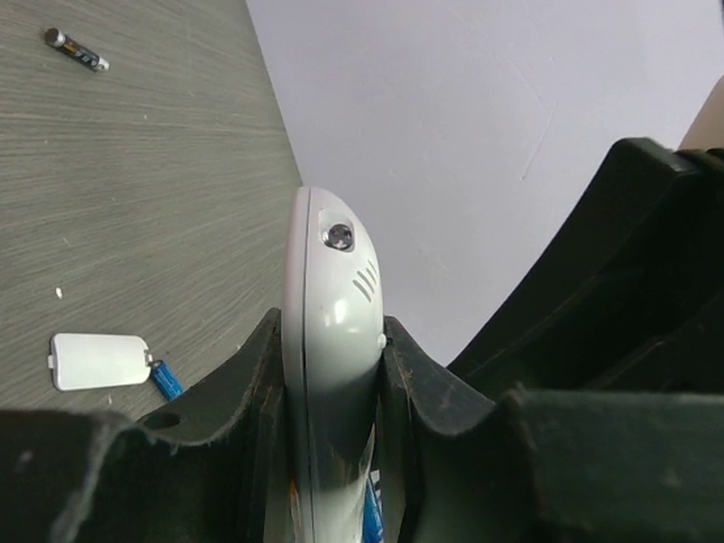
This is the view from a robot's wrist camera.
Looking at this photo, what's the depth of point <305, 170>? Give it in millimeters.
760
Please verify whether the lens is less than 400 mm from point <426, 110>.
No
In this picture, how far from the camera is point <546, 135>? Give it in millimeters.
716
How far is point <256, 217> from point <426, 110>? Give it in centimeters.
32.9
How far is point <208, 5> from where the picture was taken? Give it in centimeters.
55.2
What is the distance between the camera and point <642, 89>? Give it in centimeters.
68.9
